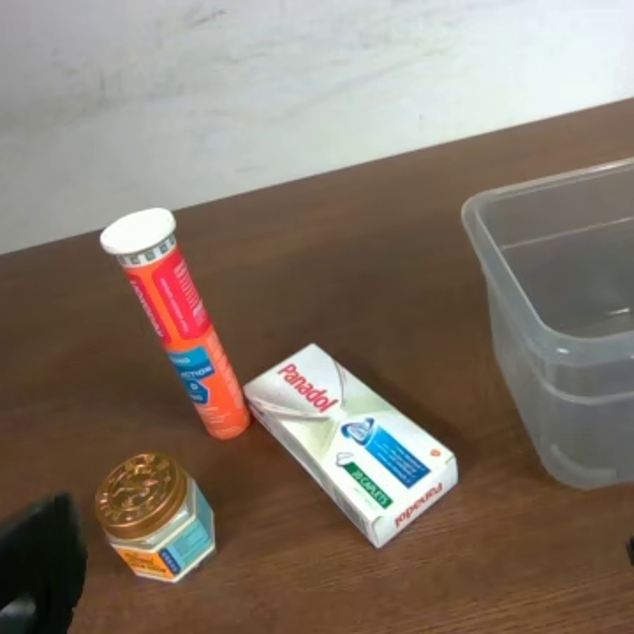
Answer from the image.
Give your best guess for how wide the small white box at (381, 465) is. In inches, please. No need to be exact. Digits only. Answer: 2
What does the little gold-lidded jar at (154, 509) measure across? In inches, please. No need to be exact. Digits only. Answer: 2
